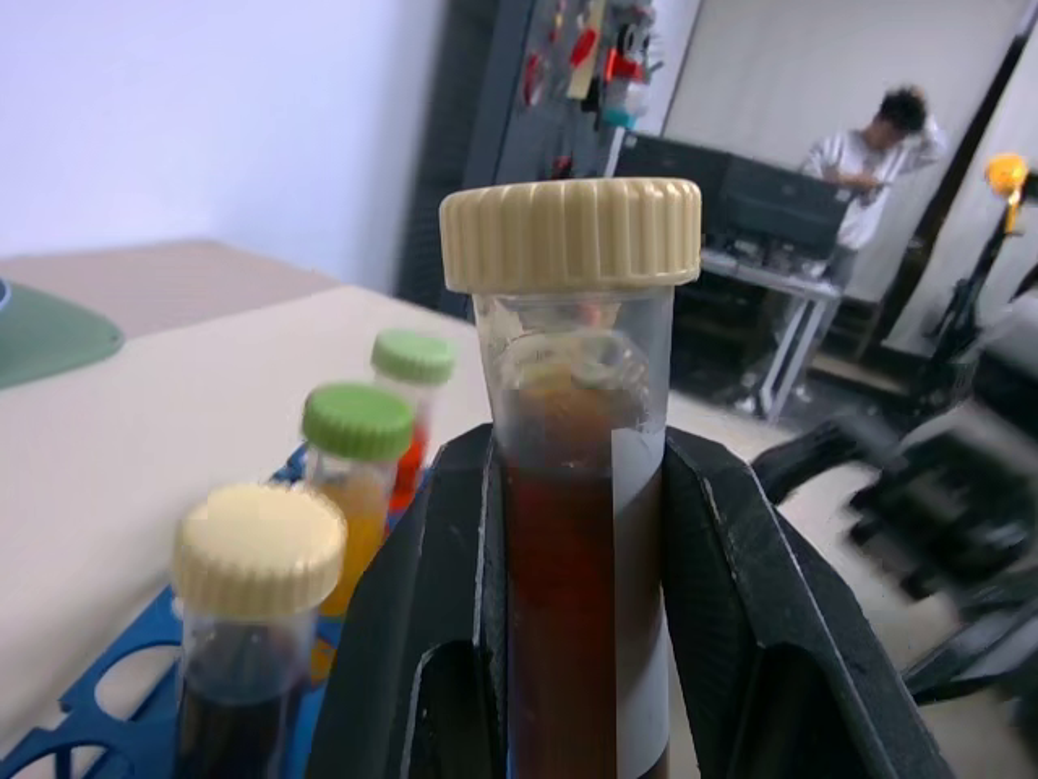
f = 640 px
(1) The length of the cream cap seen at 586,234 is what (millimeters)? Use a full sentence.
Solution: Based on the photo, the length of the cream cap seen at 586,234 is estimated at 32 mm.
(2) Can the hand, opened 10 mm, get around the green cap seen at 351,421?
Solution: nope
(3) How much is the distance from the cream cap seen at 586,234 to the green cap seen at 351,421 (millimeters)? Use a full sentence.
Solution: The distance of the cream cap seen at 586,234 from the green cap seen at 351,421 is about 143 mm.
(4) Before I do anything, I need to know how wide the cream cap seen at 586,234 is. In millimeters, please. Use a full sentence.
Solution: Edge to edge, the cream cap seen at 586,234 spans 12 mm.
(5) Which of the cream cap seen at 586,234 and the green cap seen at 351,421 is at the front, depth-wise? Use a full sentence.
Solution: Measured from the camera, the closer of the cream cap seen at 586,234 and the green cap seen at 351,421 is the cream cap.
